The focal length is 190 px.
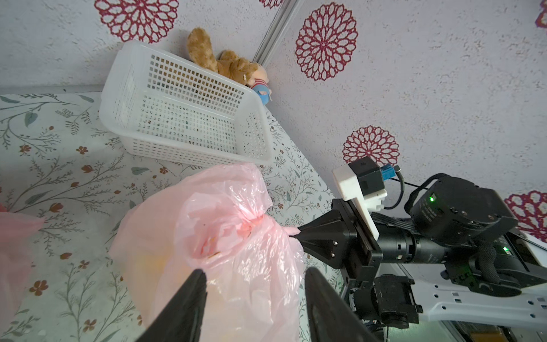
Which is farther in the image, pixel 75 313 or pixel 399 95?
pixel 399 95

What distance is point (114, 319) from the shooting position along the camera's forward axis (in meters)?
0.27

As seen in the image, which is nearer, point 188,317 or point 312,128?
point 188,317

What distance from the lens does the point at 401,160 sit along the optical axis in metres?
0.60

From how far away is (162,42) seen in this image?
0.50 m

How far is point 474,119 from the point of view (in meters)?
0.48

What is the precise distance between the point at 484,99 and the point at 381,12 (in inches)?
13.08

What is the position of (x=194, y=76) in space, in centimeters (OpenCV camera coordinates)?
(-17.4, -23.0, 50.5)

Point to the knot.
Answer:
(257, 220)

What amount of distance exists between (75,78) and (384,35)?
2.601 feet

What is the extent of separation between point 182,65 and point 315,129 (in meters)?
0.50

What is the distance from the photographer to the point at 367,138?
0.64 m

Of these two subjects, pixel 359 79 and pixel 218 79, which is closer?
pixel 218 79

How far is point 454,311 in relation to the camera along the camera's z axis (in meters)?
0.36

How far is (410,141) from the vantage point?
57.0cm

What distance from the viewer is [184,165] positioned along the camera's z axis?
1.466ft

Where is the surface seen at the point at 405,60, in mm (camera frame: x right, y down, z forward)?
(403, -281, 525)

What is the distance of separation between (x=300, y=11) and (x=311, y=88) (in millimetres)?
239
